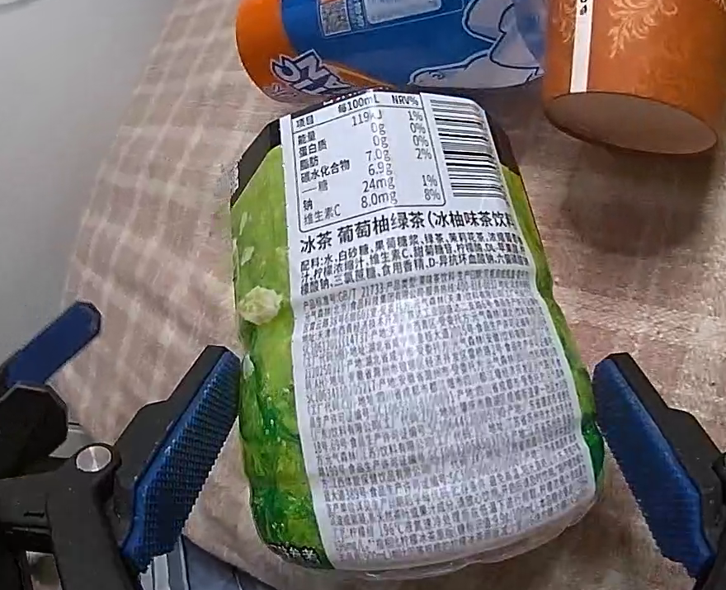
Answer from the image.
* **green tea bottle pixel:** (410, 351)
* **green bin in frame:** False.
